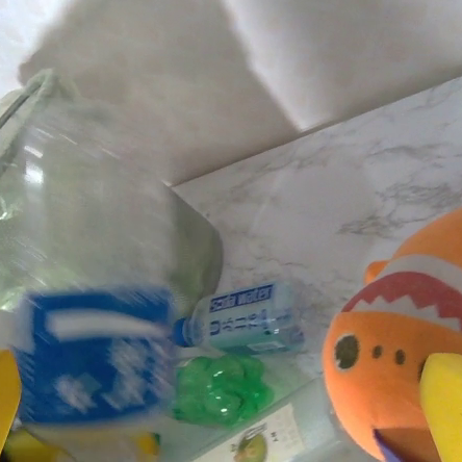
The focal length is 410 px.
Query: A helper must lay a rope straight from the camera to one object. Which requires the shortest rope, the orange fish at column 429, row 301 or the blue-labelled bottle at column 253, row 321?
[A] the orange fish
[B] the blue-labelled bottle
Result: [A] the orange fish
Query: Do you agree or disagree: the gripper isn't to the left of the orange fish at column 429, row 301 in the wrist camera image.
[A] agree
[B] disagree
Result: [B] disagree
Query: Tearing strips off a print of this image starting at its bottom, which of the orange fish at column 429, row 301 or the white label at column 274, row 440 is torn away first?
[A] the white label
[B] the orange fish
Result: [A] the white label
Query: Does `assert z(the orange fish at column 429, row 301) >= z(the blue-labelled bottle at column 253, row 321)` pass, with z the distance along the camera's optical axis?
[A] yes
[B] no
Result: [B] no
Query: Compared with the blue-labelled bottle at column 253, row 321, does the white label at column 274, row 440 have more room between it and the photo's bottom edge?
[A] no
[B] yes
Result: [A] no
